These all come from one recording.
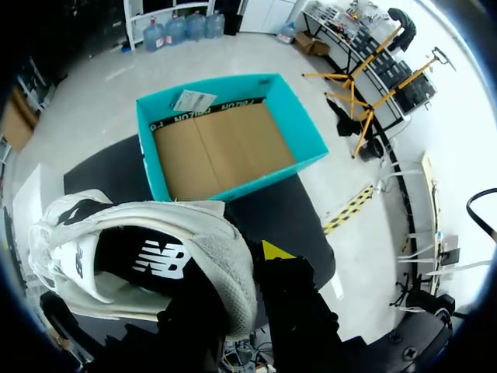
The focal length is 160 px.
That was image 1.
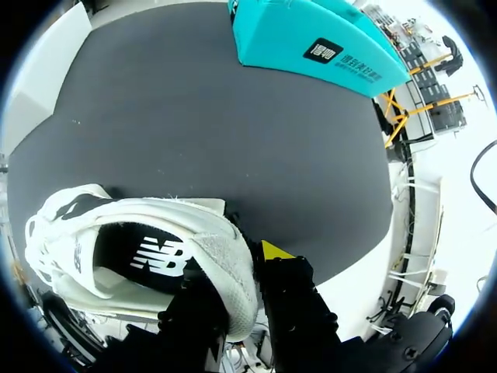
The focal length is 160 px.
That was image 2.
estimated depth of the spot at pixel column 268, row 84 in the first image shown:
0.45 m
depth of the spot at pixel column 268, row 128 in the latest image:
0.23 m
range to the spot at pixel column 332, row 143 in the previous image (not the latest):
1.65 m
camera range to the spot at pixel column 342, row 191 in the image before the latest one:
1.52 m
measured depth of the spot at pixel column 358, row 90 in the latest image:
0.31 m
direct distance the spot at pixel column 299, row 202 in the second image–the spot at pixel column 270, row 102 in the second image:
0.16 m
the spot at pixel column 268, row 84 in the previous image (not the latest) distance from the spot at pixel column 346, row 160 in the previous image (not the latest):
1.59 m
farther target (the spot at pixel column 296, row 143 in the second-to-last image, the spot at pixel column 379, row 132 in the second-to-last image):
the spot at pixel column 379, row 132 in the second-to-last image
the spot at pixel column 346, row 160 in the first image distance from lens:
1.65 m
